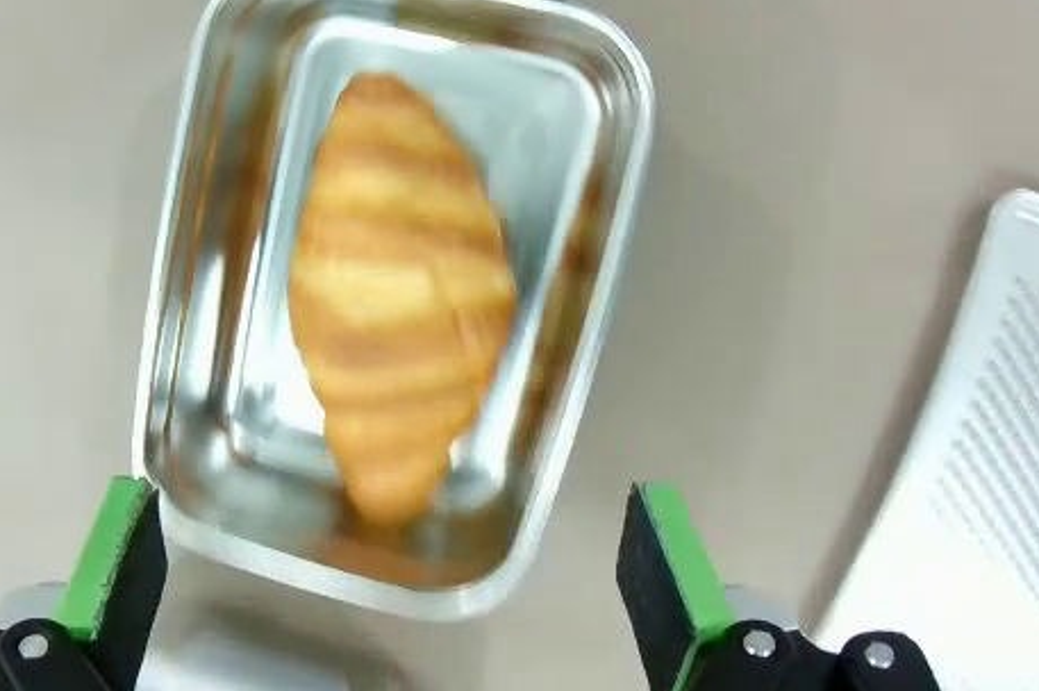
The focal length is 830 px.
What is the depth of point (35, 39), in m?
0.289
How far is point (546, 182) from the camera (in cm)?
26.0
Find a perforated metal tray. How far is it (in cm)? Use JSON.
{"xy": [1037, 417], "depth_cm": 24.3}
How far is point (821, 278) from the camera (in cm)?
25.3
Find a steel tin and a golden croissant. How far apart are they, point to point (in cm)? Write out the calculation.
Steel tin: pixel (183, 212), depth: about 23.6 cm
Golden croissant: pixel (399, 289), depth: about 23.1 cm
Gap across the image: about 6.7 cm
Depth gap = 23.6 - 23.1 = 0.5 cm
Straight-line distance = sqrt(gap across the image^2 + depth gap^2) = sqrt(6.7^2 + 0.5^2) = 6.7 cm
